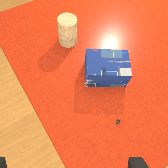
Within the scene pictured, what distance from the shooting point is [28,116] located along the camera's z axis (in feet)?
4.146

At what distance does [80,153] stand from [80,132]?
4.5cm

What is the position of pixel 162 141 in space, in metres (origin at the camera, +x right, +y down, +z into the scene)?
(0.178, 0.130, 0.382)

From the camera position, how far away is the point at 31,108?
1.294m

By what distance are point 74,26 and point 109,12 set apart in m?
0.203

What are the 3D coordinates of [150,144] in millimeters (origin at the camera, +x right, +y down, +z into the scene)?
(148, 134, 378)

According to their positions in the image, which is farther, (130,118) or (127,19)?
(127,19)

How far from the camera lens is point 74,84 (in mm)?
437

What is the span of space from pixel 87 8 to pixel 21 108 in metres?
0.974

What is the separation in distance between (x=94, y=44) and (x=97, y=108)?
0.197 meters

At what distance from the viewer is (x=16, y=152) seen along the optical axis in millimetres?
1146

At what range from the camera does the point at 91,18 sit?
55.2 cm

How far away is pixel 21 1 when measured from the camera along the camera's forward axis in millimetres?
1849

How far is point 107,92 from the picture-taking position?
43.2 centimetres

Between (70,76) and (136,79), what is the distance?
0.582 feet

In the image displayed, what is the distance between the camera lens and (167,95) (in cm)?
43.8

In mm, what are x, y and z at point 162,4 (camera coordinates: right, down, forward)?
(278, -281, 607)

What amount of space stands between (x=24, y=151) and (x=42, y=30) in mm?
932

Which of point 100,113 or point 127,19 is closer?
point 100,113

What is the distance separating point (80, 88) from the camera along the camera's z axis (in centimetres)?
43.2
